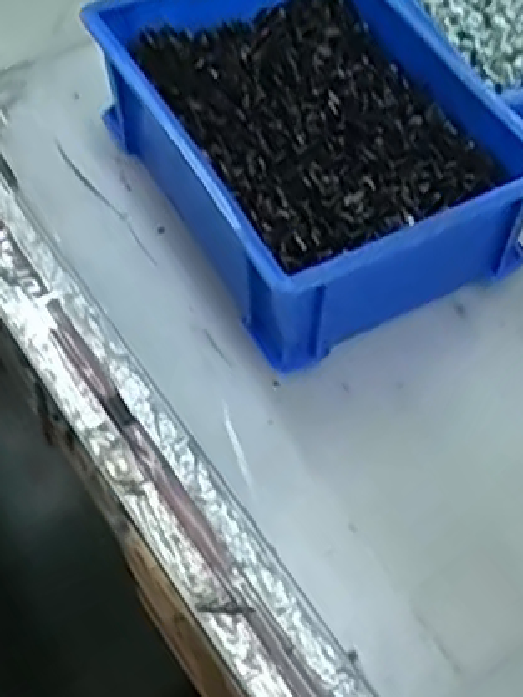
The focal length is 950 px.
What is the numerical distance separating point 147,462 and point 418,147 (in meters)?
0.194

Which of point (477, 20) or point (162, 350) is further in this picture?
point (477, 20)

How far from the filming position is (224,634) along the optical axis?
0.354m

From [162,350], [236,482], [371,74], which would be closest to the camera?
[236,482]

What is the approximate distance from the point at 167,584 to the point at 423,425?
13.0cm

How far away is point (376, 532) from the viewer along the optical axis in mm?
382

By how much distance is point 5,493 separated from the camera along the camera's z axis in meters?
1.405

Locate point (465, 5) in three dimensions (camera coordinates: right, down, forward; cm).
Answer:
(10.4, -17.3, 50.2)

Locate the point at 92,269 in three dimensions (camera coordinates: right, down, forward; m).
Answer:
(-0.078, -0.035, 0.461)

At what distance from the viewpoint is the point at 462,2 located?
0.503 metres

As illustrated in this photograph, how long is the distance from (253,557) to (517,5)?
312 millimetres

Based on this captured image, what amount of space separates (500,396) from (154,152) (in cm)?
20.8

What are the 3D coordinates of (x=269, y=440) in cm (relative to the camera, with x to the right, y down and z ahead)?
(0.4, 4.0, 41.0)

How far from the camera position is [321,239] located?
421 millimetres

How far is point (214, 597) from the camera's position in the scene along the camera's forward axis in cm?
36.4

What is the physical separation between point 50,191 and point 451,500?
0.253 m

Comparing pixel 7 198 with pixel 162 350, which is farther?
pixel 7 198

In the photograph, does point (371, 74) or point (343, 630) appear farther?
point (371, 74)

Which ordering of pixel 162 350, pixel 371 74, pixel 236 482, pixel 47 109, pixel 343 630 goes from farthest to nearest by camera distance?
1. pixel 47 109
2. pixel 371 74
3. pixel 162 350
4. pixel 236 482
5. pixel 343 630

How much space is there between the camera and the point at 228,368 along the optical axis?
434mm

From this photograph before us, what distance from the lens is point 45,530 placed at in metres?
1.417

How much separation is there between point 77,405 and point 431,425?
15.3 centimetres

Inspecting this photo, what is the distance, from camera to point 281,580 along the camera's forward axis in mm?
369
